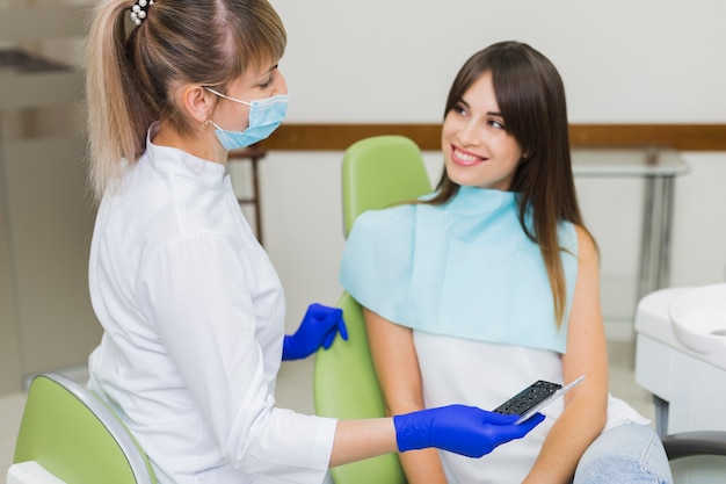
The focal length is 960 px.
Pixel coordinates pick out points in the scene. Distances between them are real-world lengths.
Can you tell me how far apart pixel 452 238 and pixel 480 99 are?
285 millimetres

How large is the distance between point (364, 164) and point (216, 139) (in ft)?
1.98

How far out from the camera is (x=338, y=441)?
4.32 feet

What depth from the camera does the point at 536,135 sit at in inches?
72.6

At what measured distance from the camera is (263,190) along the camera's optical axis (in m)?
3.56

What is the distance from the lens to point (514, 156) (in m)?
1.86

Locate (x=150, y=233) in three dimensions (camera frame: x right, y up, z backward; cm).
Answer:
(-29, 1, -131)

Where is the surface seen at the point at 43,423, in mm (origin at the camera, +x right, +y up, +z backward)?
(-494, -280, -1486)

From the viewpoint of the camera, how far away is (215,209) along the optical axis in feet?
4.56

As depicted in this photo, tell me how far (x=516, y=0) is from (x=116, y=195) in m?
2.23

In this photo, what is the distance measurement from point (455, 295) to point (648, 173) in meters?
1.43

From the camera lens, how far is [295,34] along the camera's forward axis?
3369mm

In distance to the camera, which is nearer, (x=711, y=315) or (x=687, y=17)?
(x=711, y=315)

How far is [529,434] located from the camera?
71.4 inches

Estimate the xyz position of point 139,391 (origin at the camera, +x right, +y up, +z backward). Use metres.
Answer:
(-0.33, -0.22, -1.41)

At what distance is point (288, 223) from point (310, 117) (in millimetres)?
407

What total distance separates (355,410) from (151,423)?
501 millimetres

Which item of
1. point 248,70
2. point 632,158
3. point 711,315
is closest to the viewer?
point 248,70

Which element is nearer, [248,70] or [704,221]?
[248,70]

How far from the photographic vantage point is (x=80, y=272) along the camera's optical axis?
3.39 m

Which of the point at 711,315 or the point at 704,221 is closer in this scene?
the point at 711,315

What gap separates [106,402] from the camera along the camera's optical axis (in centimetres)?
148

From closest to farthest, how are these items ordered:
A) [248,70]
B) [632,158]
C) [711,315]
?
1. [248,70]
2. [711,315]
3. [632,158]
